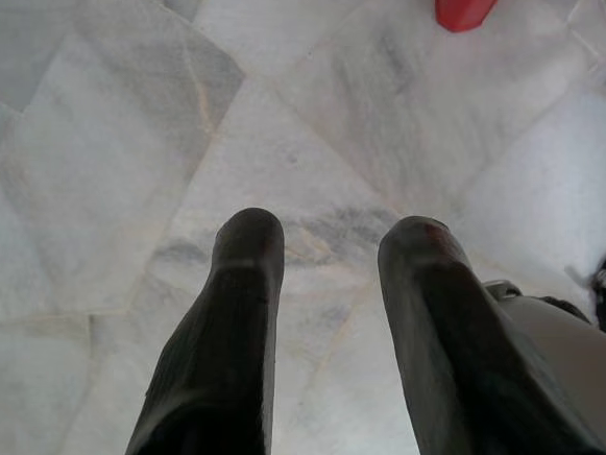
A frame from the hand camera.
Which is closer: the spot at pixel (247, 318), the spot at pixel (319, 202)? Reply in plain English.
In the comparison between the spot at pixel (247, 318) and the spot at pixel (319, 202), the closer to the camera is the spot at pixel (247, 318).
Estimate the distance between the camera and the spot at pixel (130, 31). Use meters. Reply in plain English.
Along the camera's viewing axis, the spot at pixel (130, 31) is 0.694 meters out.
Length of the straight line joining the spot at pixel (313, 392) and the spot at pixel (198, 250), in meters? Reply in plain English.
The real-world distance between the spot at pixel (313, 392) and the spot at pixel (198, 250) is approximately 0.280 meters.
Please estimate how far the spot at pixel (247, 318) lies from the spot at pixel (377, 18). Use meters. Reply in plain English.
The segment joining the spot at pixel (247, 318) and the spot at pixel (377, 18) has a length of 0.677 meters.
